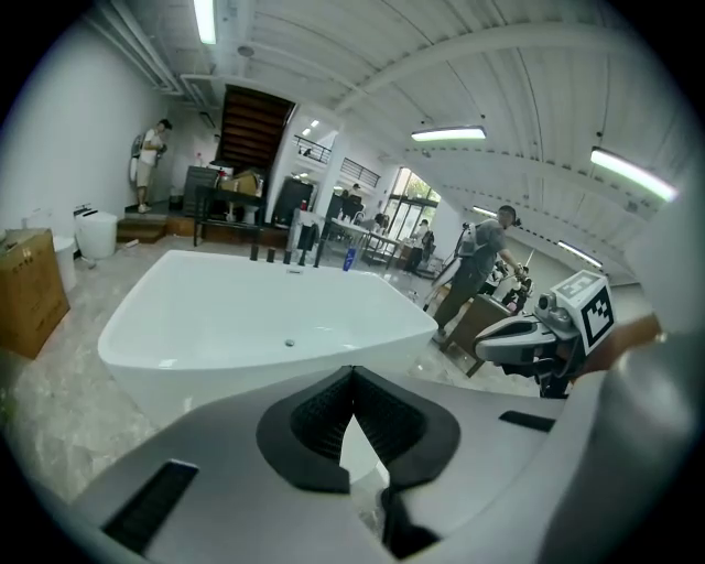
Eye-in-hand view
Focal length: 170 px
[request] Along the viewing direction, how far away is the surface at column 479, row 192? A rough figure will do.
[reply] Roughly 378 cm.
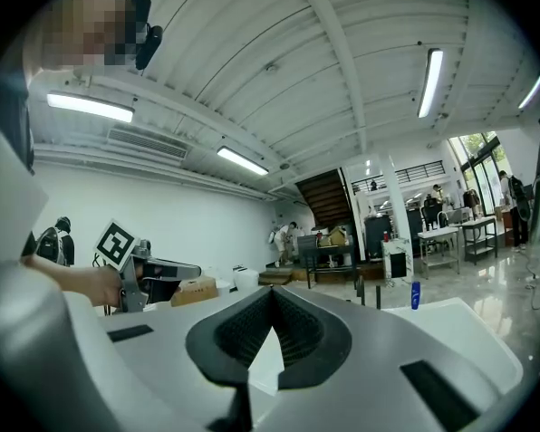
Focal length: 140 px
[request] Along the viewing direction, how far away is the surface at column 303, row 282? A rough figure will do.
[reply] Roughly 333 cm.
